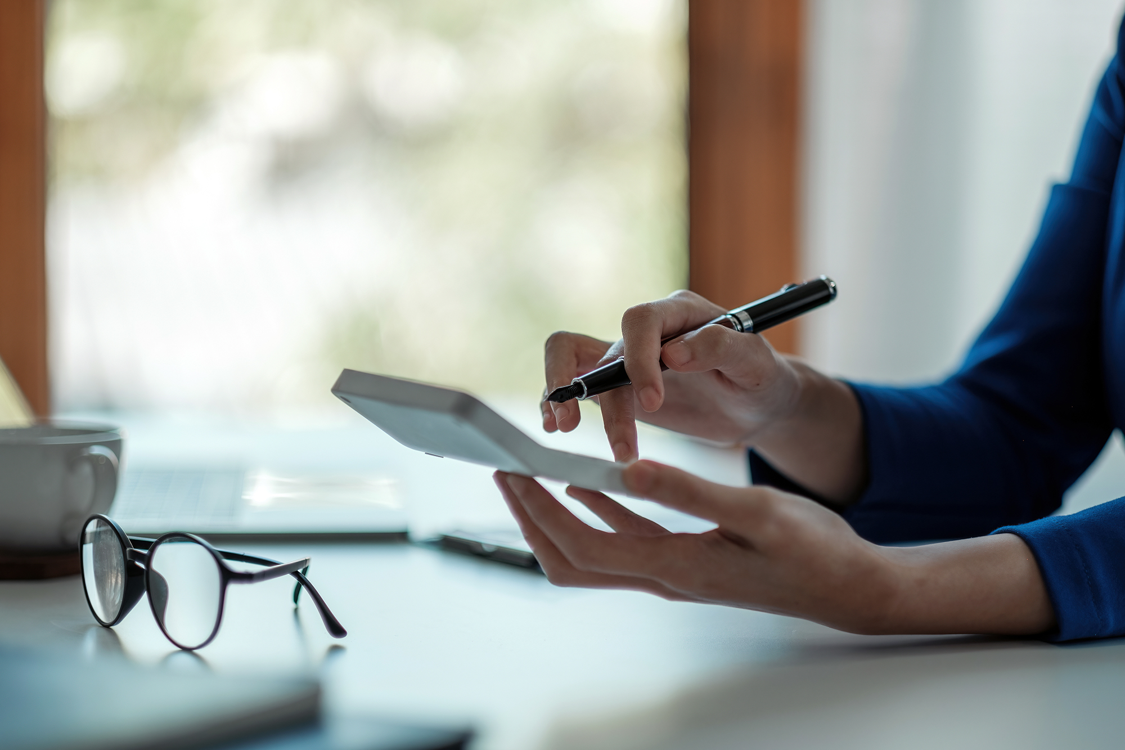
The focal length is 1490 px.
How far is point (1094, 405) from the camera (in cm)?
87.4
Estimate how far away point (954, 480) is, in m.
0.82
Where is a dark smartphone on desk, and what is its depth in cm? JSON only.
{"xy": [490, 546], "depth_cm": 78.2}
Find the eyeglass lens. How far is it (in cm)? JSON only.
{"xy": [184, 590], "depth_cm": 62.5}
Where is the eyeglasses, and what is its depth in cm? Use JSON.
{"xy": [173, 581], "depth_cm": 62.7}
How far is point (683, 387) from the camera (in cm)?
80.4
